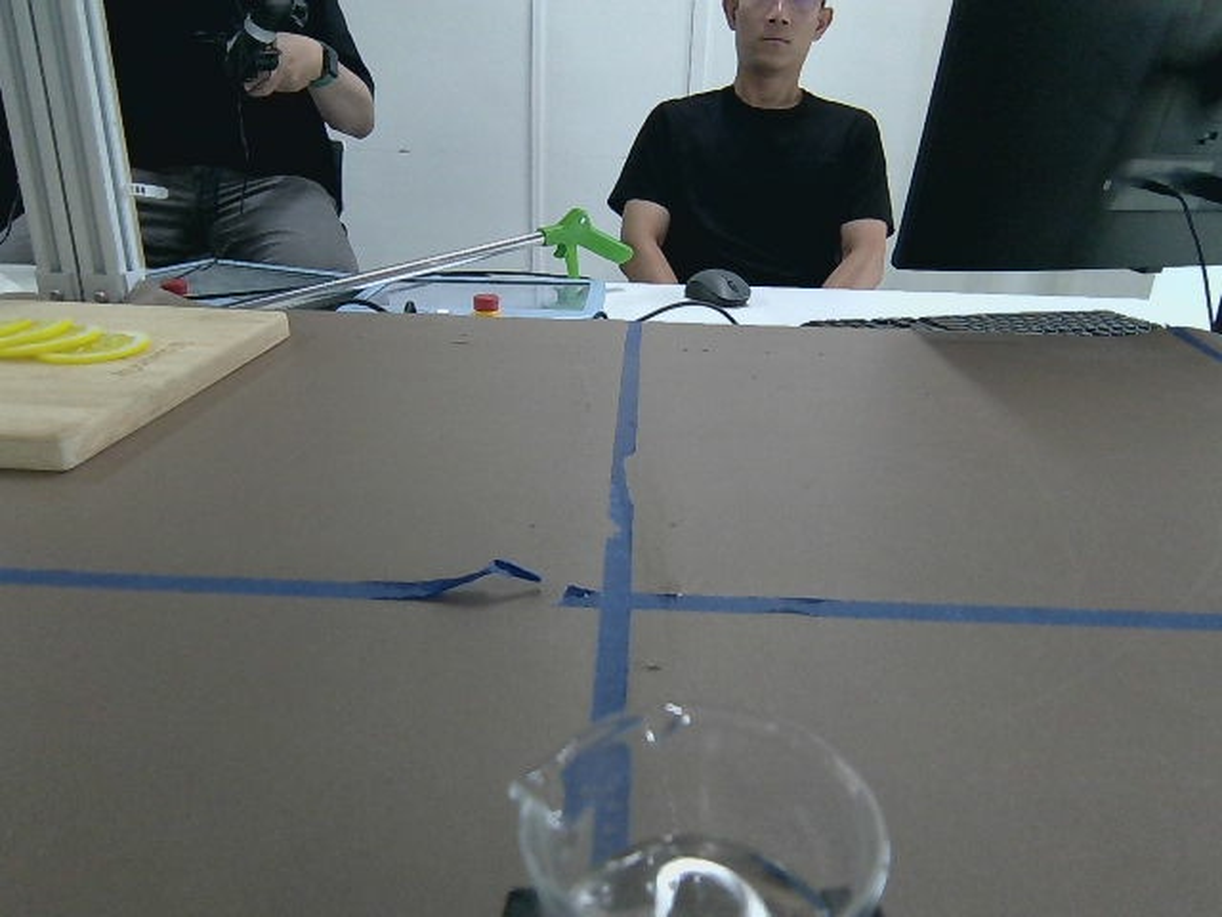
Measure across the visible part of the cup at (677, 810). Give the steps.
Actual span: about 8.6 cm
Edges: (520, 810), (879, 810)
Apparent span = 879 - 520 = 359 px
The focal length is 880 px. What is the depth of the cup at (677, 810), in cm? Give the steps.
Distance from the camera = focal length * actual span / apparent span = 880 * 8.6 / 359 = 21.1 cm
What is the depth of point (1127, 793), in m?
0.221
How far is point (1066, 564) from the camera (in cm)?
33.2
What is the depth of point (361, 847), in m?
0.198
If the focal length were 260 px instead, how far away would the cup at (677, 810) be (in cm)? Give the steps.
Distance from the camera = focal length * actual span / apparent span = 260 * 8.6 / 359 = 6.2 cm
